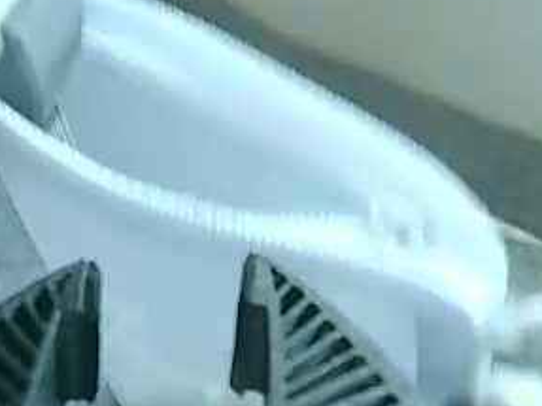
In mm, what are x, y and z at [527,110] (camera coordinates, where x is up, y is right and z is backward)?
(56, 151, -526)

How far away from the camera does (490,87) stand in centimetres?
54.0

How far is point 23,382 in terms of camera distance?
0.102 metres

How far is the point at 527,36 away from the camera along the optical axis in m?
0.510

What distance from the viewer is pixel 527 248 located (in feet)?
1.385

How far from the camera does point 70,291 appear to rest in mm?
119

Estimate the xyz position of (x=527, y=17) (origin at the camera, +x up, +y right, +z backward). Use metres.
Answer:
(0.107, 0.147, -0.506)

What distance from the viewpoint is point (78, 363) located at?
119 millimetres

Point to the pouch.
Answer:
[255,180]

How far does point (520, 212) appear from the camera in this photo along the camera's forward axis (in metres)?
0.447

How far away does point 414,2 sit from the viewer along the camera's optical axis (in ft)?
1.833
